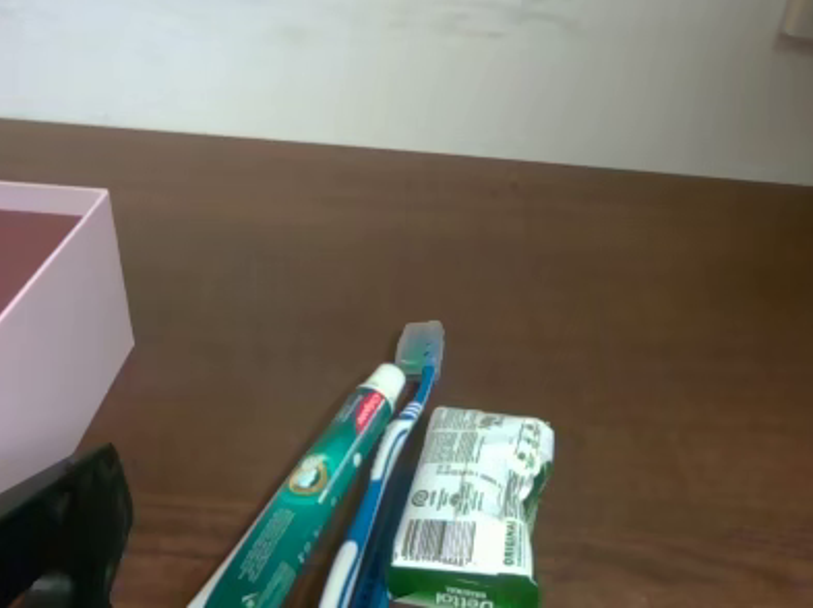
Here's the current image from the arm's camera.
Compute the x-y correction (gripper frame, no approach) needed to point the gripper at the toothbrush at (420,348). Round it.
The alignment correction needed for the toothbrush at (420,348) in the tool frame is 2 cm to the left and 13 cm down.
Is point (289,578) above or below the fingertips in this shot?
In the shot, point (289,578) is below the fingertips.
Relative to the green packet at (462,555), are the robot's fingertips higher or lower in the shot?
In the shot, the robot's fingertips appear higher than the green packet at (462,555).
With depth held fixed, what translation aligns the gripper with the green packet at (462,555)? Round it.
Translate 0 cm to the right and 13 cm down.
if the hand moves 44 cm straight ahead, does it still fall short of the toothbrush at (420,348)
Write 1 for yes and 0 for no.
0
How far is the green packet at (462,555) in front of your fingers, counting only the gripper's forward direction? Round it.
Roughly 10 cm.
